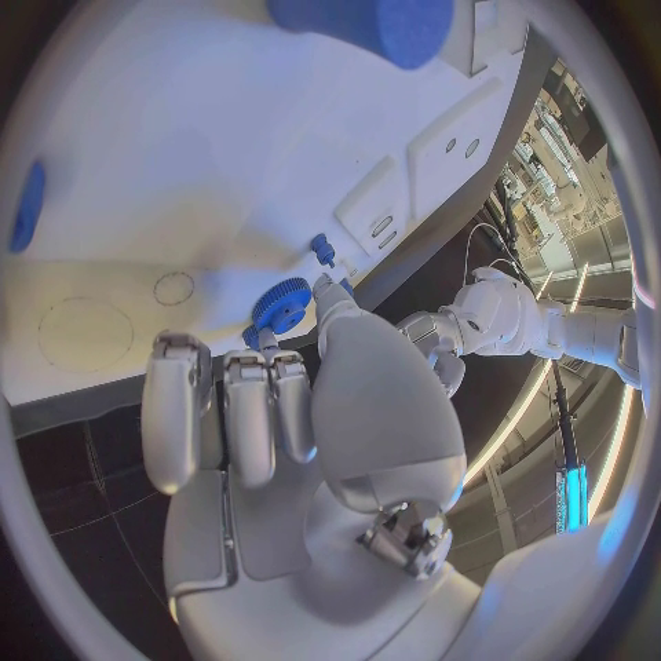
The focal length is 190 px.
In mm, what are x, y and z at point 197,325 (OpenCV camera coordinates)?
(-98, -3, 124)

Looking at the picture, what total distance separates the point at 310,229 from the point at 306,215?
14 mm

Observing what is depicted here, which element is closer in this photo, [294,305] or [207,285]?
[207,285]

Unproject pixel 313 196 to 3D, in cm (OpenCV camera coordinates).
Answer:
(-0.7, -6.3, 10.0)

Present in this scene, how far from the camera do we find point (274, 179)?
0.07 metres

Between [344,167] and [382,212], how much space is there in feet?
0.20

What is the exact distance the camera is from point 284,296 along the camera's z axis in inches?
6.02

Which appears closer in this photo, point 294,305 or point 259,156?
point 259,156

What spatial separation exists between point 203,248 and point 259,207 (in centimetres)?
3.3

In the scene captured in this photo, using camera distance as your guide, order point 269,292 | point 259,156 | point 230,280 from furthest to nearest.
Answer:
1. point 269,292
2. point 230,280
3. point 259,156

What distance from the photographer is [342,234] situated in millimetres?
152

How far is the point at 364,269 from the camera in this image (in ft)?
0.82

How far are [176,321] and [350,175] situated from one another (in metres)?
0.14

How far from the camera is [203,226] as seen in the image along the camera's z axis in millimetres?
69

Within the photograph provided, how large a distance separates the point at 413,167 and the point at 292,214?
0.10 metres

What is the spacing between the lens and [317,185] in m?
0.09

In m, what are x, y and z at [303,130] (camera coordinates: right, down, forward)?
(-0.009, -0.068, 0.062)

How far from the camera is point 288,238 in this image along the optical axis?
11.8 centimetres

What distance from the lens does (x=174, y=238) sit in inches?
2.48

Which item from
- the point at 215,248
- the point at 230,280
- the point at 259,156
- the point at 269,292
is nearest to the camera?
the point at 259,156

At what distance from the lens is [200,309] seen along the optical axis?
11.3 centimetres

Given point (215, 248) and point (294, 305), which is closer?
point (215, 248)

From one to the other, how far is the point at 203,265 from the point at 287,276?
0.07 meters
